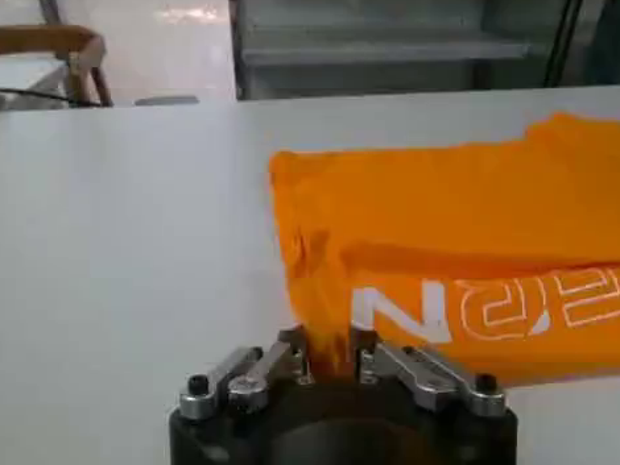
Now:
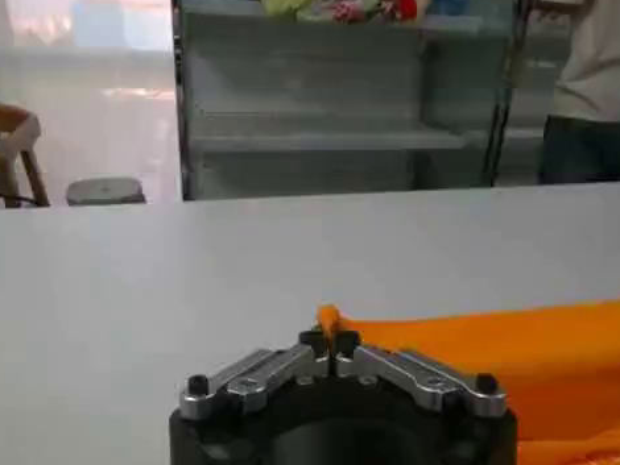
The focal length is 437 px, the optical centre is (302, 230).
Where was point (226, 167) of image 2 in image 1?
[279, 84]
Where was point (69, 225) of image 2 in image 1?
[142, 120]
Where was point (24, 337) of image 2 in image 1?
[117, 193]
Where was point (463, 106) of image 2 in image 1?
[529, 11]
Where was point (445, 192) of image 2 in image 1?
[486, 94]
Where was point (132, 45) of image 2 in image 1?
out of view
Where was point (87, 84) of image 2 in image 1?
[146, 3]
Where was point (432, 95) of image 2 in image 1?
[496, 1]
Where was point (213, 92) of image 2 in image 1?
[266, 6]
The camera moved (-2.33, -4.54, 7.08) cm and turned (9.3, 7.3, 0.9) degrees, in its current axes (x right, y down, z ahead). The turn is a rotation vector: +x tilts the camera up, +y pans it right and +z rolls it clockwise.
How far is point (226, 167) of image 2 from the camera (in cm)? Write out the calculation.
Same point in image 1: (279, 84)
Lens distortion: small
Without the rotation = (279, 84) rotated by (-9.3, -7.3, -0.9) degrees = (223, 159)
Shift in y = 159 - 167 = -8 px, too small to triangulate
Estimated depth: about 163.1 cm
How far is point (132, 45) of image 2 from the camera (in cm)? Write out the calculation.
Same point in image 1: out of view, so can't triangulate
Estimated depth: about 159.5 cm
